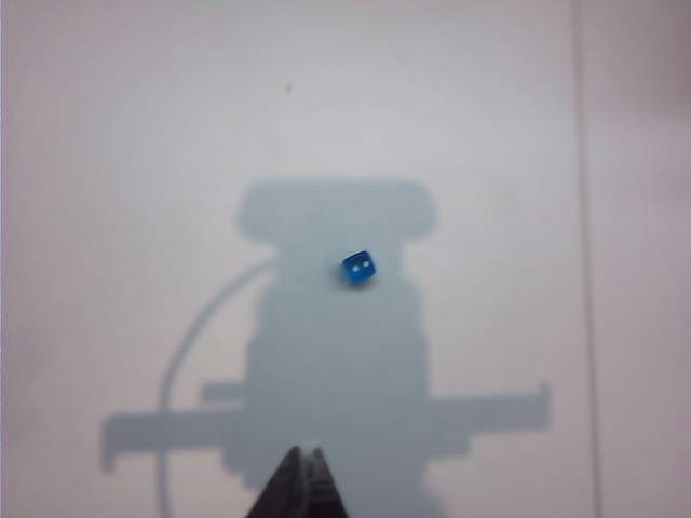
Estimate how far from the lens the surface at (188,33) is. I need it in metres.
0.222
What's the length of the vector from the tiny blue die seen at (360,268) to the surface at (188,33) in metres?
0.131
What depth does the camera see the tiny blue die seen at (360,268) at in metres?
0.210
